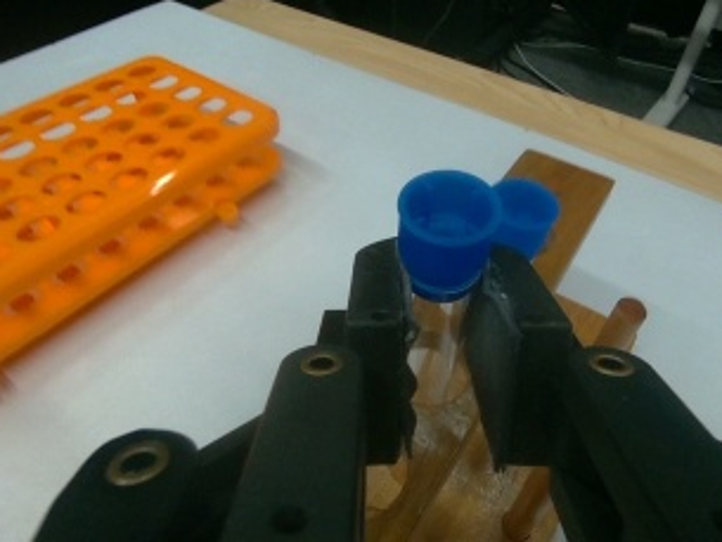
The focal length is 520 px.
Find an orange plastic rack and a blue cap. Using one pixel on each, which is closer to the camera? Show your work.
Orange plastic rack: at (46, 199), depth: about 23.4 cm
Blue cap: at (450, 204), depth: about 7.4 cm
Compare the depths: 7.4 < 23.4
Closer: blue cap
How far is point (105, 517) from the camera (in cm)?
4.9
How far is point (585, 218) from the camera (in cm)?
17.3
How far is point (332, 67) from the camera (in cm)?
42.3
